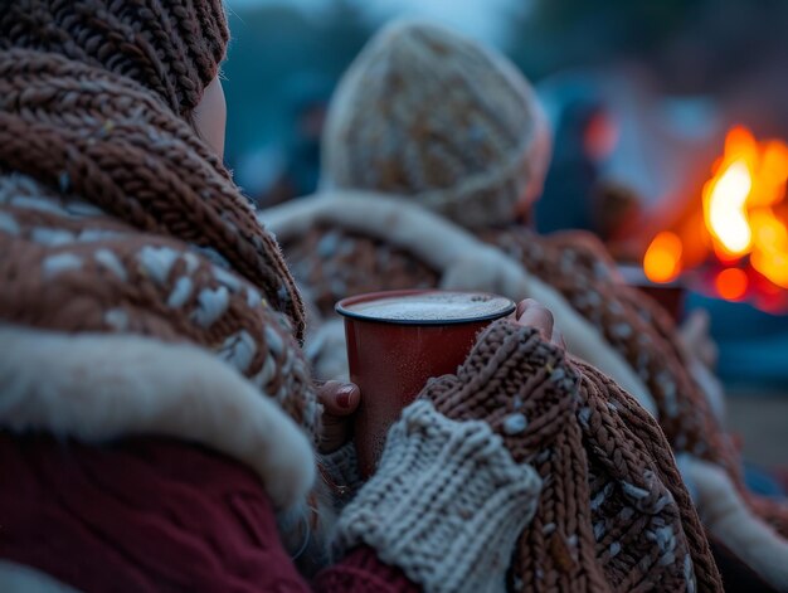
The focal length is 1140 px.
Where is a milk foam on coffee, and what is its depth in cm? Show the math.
Location: (433, 307)
Opposite edges: (348, 309), (511, 305)
Size in pixels = sqrt((511 - 348)**2 + (309 - 305)**2) = 163 px
Real size ~ 9.5 cm
Distance from the camera = focal length * real size / size in pixels = 1140 * 9.5 / 163 = 66.4 cm
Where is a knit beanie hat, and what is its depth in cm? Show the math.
Location: (436, 126)
Opposite edges: (337, 88), (544, 166)
Size in pixels = sqrt((544 - 337)**2 + (166 - 88)**2) = 221 px
Real size ~ 18.6 cm
Distance from the camera = focal length * real size / size in pixels = 1140 * 18.6 / 221 = 95.9 cm
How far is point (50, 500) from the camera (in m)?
0.54
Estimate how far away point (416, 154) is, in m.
0.95
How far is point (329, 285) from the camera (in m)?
0.93
